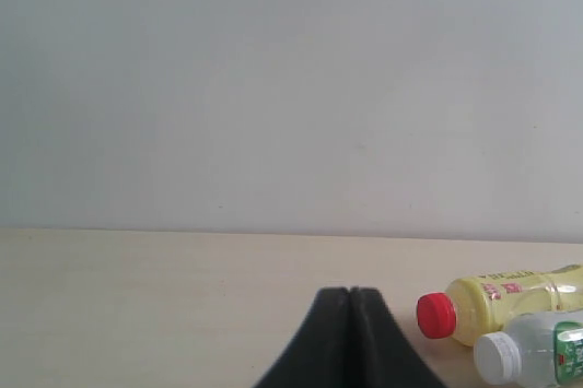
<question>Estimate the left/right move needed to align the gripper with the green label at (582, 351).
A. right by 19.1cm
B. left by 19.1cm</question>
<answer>A</answer>
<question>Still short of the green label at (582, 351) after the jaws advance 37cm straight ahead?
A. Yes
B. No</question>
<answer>B</answer>
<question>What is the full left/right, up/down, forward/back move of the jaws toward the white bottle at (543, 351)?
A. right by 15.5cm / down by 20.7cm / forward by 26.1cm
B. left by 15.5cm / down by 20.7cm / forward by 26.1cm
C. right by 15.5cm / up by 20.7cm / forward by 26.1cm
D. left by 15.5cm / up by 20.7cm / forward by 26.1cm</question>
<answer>A</answer>
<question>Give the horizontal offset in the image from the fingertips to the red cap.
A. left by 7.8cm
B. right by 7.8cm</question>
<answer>B</answer>
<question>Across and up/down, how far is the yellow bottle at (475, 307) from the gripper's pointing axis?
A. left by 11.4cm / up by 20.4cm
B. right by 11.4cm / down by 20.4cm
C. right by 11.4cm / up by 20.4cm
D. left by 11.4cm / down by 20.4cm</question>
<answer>B</answer>
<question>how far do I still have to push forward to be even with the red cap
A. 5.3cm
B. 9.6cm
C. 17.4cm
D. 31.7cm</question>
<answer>D</answer>
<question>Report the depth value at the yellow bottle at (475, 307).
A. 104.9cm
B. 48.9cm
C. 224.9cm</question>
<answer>B</answer>
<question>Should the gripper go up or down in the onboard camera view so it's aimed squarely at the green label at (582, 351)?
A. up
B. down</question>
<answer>B</answer>
